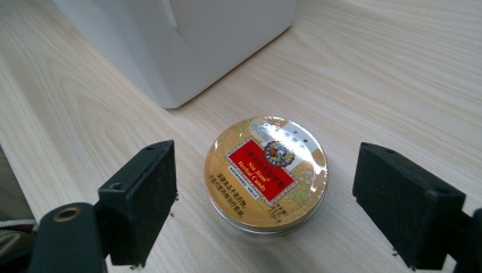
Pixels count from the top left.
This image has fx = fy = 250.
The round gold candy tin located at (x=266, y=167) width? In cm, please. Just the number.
6.8
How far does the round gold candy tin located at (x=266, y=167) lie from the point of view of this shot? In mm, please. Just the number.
141
